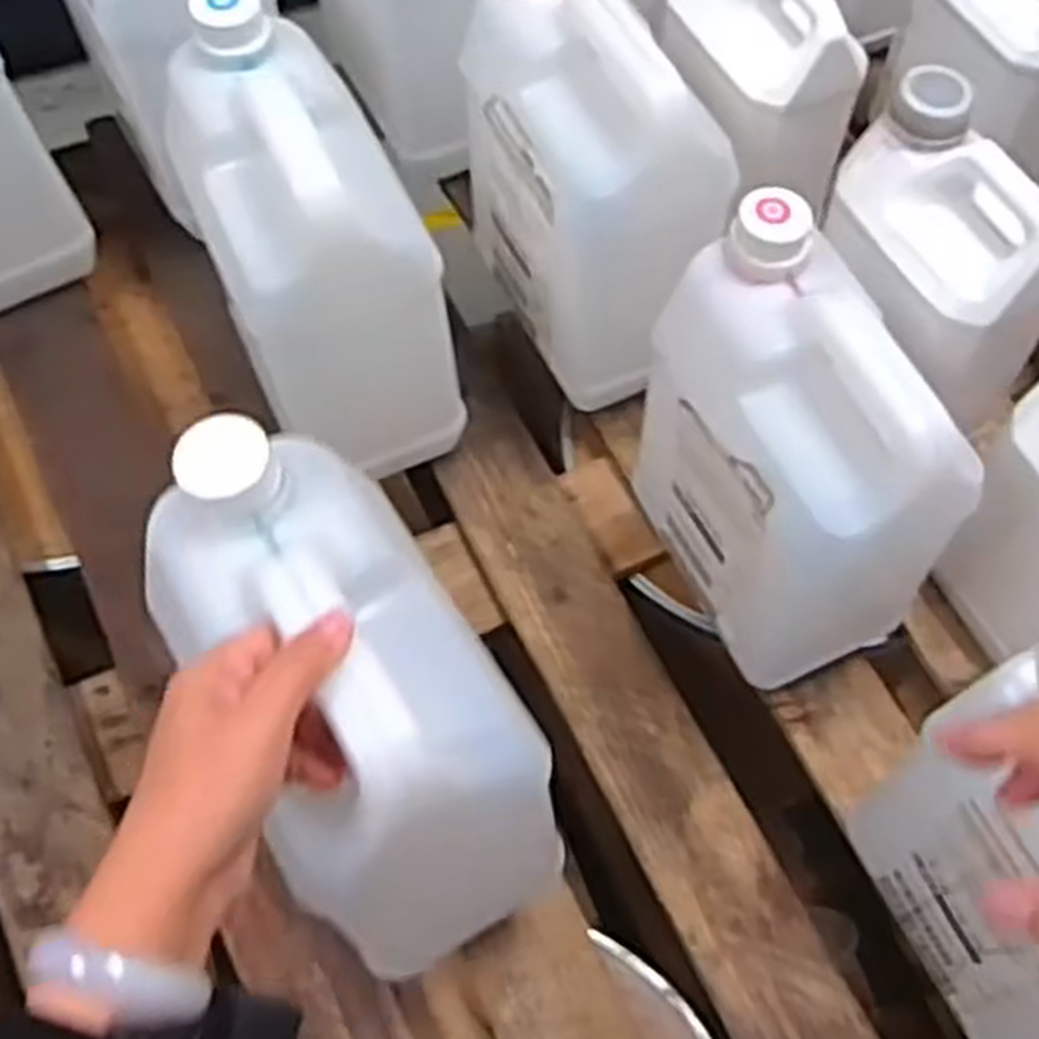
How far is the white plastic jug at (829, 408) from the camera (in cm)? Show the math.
Edges: (676, 284), (904, 622)
Physical size: about 25.1 cm
Size in pixels = sqrt((904 - 676)^2 + (622 - 284)^2) = 408 px
Focal length: about 1170 px
Depth = focal length * physical size / size in pixels = 1170 * 25.1 / 408 = 72.0 cm
